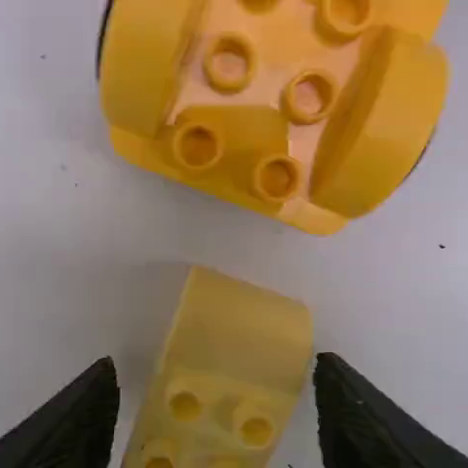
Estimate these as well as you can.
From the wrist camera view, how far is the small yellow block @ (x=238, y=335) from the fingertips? 0.016 m
